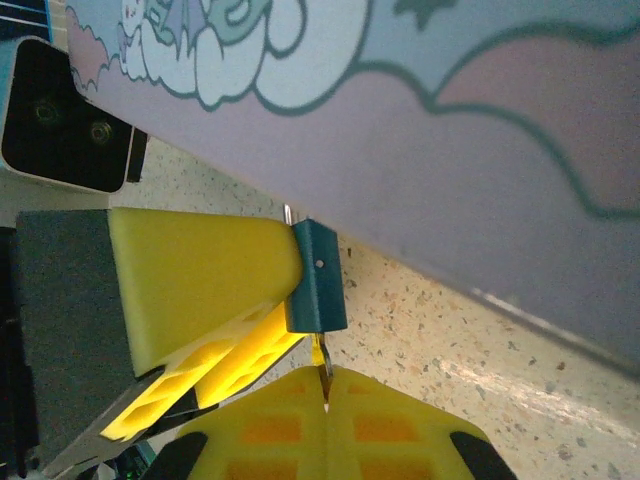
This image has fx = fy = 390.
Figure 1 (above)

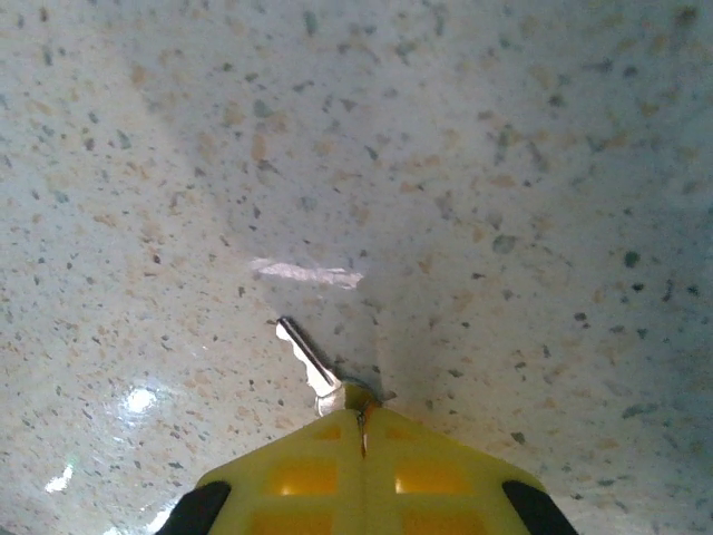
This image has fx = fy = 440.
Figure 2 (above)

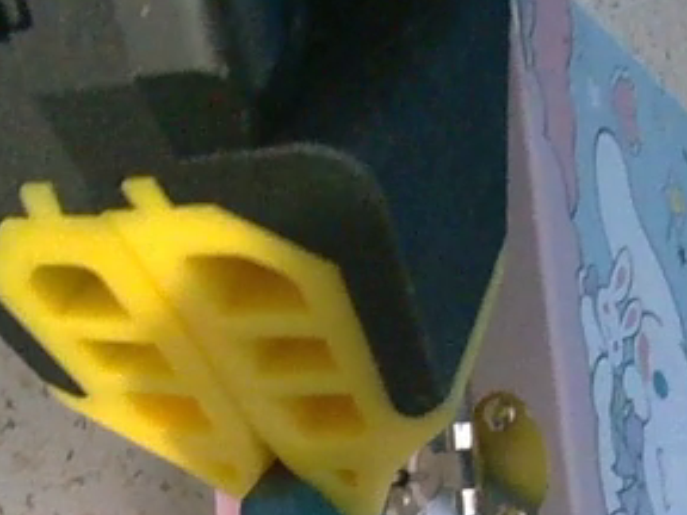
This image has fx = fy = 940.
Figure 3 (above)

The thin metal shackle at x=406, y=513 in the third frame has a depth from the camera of 14cm.
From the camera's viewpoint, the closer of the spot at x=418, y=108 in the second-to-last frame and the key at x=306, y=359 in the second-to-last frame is the spot at x=418, y=108 in the second-to-last frame.
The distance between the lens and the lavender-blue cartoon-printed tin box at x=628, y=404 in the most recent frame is 17cm.
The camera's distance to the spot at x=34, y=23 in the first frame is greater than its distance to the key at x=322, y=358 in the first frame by 47cm.
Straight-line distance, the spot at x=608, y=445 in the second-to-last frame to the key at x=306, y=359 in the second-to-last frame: 6cm.
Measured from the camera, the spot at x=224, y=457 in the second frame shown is 12cm away.
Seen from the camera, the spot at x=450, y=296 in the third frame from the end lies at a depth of 12cm.
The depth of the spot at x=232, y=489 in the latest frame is 12cm.
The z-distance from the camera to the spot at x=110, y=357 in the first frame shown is 8cm.
